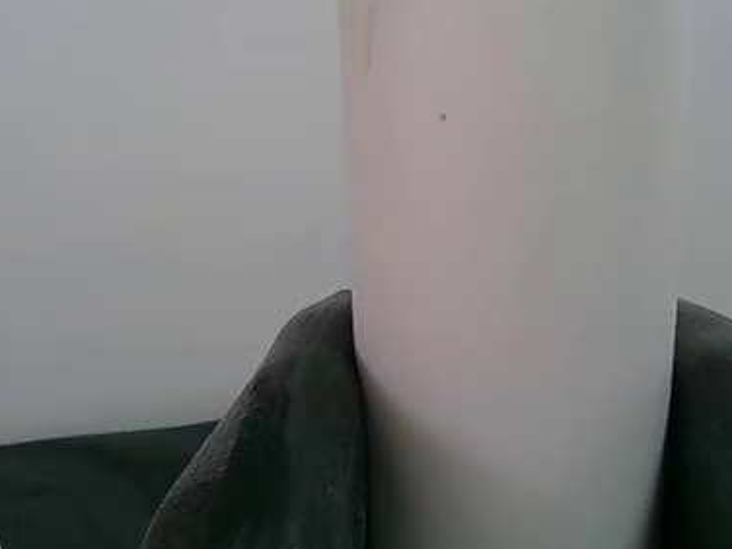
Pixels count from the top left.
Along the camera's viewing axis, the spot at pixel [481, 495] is 6.9 cm out.
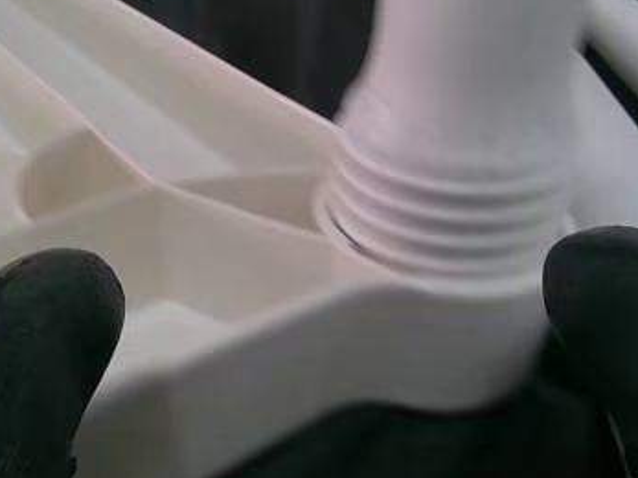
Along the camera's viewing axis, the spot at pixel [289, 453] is 15.5 cm out.
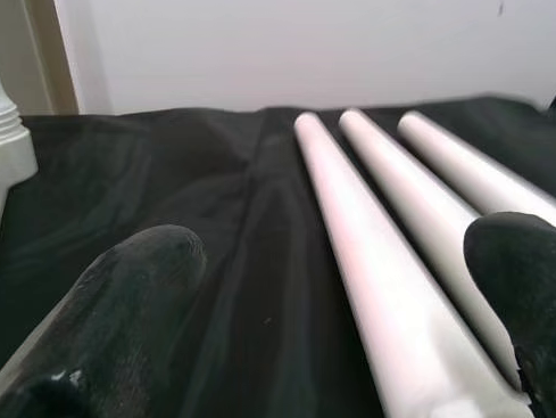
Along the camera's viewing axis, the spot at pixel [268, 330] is 23.1 cm out.
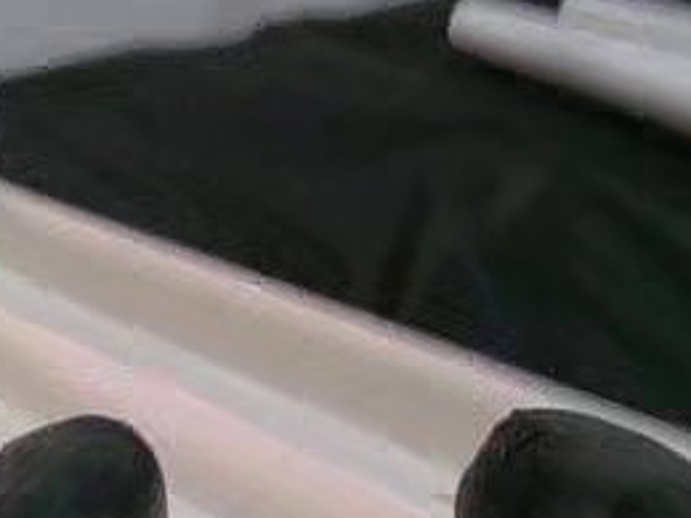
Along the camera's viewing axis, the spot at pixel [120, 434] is 9.5 cm out.
